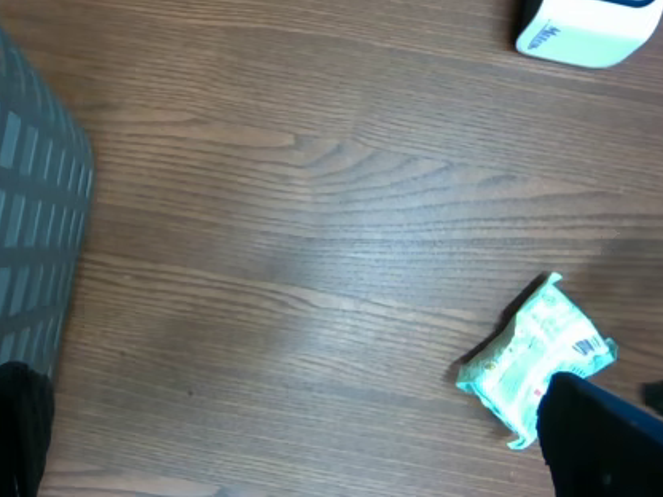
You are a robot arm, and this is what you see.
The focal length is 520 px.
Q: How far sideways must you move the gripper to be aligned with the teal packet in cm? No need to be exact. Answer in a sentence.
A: It's 20 cm right.
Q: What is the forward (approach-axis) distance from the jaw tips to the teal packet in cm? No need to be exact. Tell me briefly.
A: Something like 24 cm.
